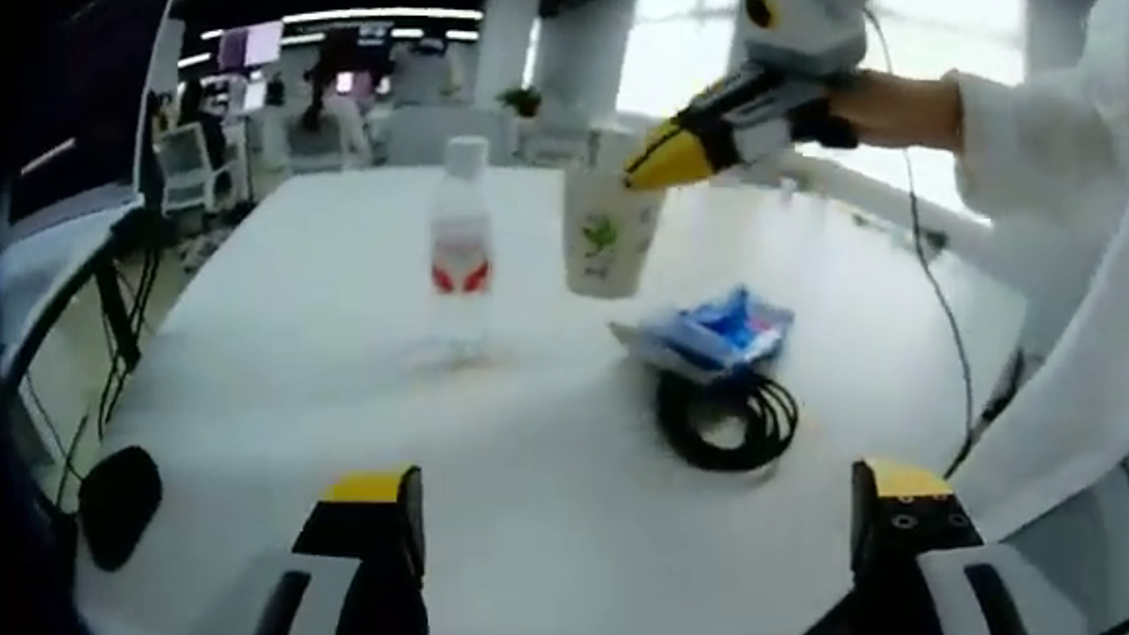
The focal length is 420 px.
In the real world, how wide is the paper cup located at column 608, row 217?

0.056 metres

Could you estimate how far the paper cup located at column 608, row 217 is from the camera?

0.250 metres

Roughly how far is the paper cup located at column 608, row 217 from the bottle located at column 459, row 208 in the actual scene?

0.113 metres

